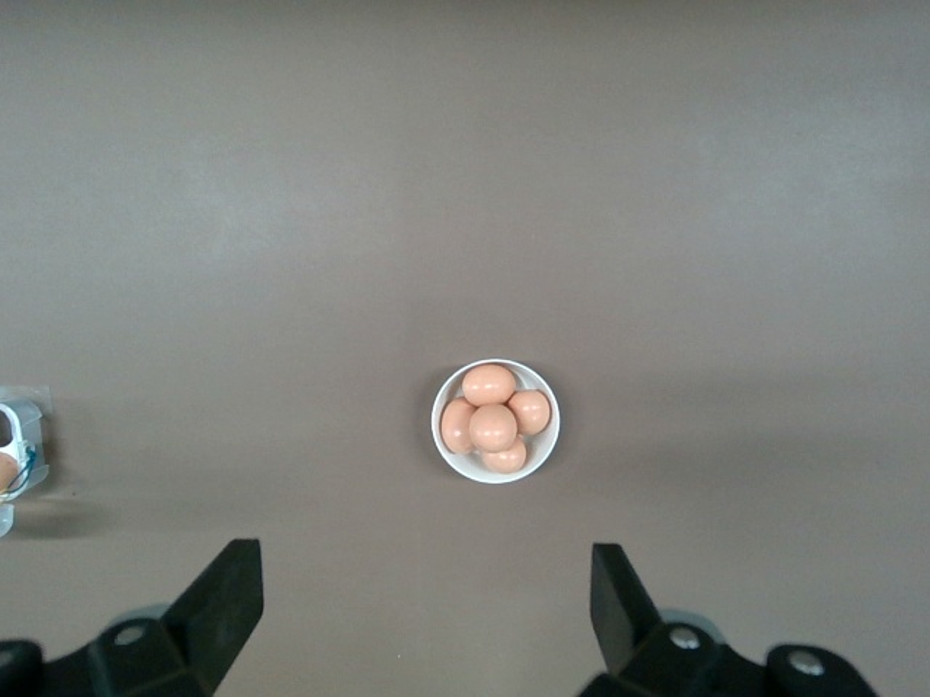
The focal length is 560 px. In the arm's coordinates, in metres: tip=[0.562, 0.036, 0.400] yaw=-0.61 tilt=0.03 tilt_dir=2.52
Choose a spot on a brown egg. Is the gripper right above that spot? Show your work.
Brown egg: at (488, 384)
Spot straight below the gripper: (465, 369)
Gap right in the image ≈ 0.022 m
Gap up in the image ≈ -0.013 m
Image right, in the arm's axes = (cos(yaw), sin(yaw)) = (cos(-0.61), sin(-0.61)) = (0.820, -0.573)
Image up, in the arm's axes = (-sin(yaw), cos(yaw)) = (0.573, 0.820)
Move = gap right × image right + gap up × image up = 0.022 × (0.820, -0.573) + (-0.013) × (0.573, 0.820) = (0.011, -0.023) m
Goal = tip + move = (0.562, 0.036) + (0.011, -0.023) = (0.573, 0.013) m
Length of the move = √(0.011² + (-0.023)²) = 0.025 m
Lined up (within 0.02 m)? 0.025 ≥ 0.02, so no
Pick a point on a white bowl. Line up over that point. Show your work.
White bowl: at (541, 443)
Spot straight below the gripper: (465, 369)
Gap right in the image ≈ 0.071 m
Gap up in the image ≈ -0.071 m
Image right, in the arm's axes = (cos(yaw), sin(yaw)) = (cos(-0.61), sin(-0.61)) = (0.820, -0.573)
Image up, in the arm's axes = (-sin(yaw), cos(yaw)) = (0.573, 0.820)
Move = gap right × image right + gap up × image up = 0.071 × (0.820, -0.573) + (-0.071) × (0.573, 0.820) = (0.018, -0.099) m
Goal = tip + move = (0.562, 0.036) + (0.018, -0.099) = (0.580, -0.063) m
Length of the move = √(0.018² + (-0.099)²) = 0.101 m
Already lined up (within 0.02 m)? 0.101 ≥ 0.02, so no
